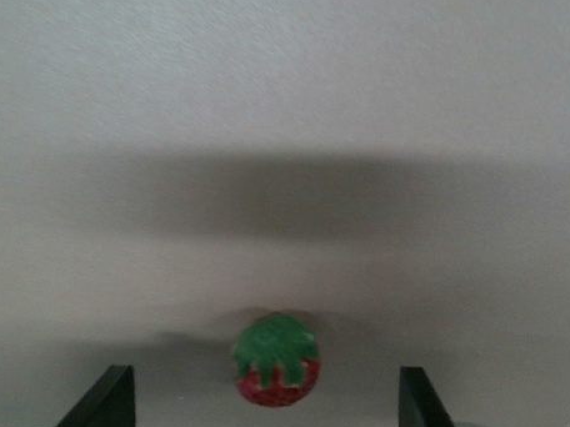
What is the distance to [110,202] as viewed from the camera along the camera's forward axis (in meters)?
0.17

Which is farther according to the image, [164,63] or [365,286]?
[365,286]

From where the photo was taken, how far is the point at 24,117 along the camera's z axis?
16.2 centimetres

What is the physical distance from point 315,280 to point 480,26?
106mm

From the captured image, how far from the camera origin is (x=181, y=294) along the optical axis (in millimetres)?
180

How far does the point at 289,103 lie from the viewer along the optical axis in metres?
0.17

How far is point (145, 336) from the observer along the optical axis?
0.600ft

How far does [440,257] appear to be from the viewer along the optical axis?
0.592 feet

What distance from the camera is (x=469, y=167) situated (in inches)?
6.80

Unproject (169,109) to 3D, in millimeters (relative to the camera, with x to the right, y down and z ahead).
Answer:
(-39, -35, 164)

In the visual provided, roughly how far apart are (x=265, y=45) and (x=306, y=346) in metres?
0.10

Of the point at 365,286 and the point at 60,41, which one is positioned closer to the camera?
the point at 60,41

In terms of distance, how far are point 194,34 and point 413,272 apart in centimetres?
11.5

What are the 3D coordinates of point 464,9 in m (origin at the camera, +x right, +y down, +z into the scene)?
(0.061, -0.069, 0.160)

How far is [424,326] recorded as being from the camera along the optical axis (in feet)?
0.61

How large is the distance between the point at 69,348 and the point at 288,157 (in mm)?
108

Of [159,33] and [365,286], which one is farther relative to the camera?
[365,286]

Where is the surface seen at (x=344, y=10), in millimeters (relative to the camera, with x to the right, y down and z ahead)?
(20, -68, 158)

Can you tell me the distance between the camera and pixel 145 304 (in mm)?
180

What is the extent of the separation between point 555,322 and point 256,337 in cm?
11.8

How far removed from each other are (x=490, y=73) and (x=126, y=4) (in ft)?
0.41
